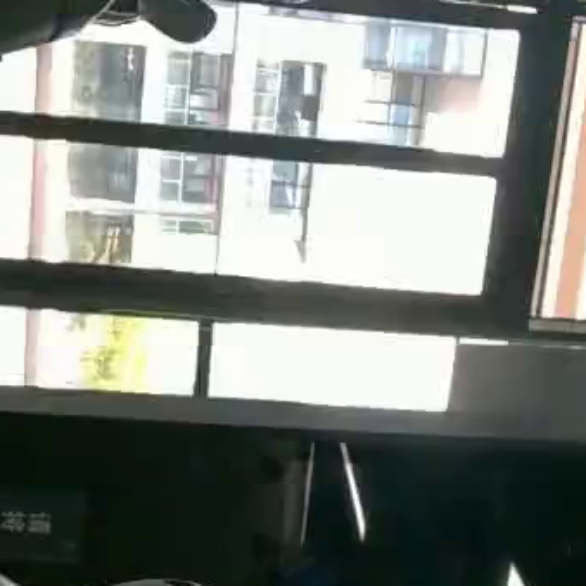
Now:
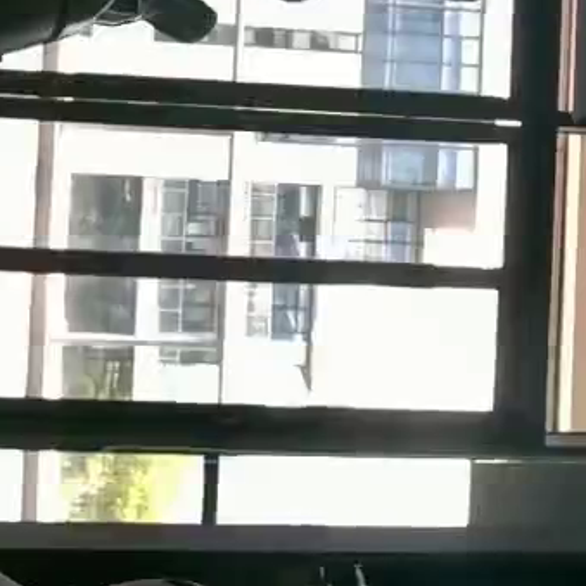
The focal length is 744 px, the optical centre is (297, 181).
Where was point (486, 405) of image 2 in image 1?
[475, 289]
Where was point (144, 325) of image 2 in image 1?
[144, 194]
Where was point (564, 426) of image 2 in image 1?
[548, 312]
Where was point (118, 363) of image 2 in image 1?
[118, 229]
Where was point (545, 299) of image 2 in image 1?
[542, 190]
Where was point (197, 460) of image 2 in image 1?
[192, 325]
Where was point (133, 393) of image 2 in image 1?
[132, 259]
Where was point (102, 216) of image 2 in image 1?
[105, 85]
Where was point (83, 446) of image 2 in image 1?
[83, 307]
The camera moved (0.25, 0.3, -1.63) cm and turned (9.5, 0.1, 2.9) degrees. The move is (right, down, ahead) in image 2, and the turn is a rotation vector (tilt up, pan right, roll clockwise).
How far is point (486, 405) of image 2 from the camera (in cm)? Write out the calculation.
Match in image 1: (475, 289)
Lens distortion: small
Corrected for the turn = (475, 289) rotated by (-9.5, -0.1, -2.9) degrees = (489, 409)
Shift in y = 409 - 405 = 4 px, too small to triangulate
Estimated depth ≈ 271.4 cm
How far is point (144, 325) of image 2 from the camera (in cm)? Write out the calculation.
Match in image 1: (144, 194)
Lens distortion: small
Corrected for the turn = (144, 194) rotated by (-9.5, -0.1, -2.9) degrees = (144, 327)
Shift in y = 327 - 325 = 2 px, too small to triangulate
Estimated depth ≈ 277.7 cm
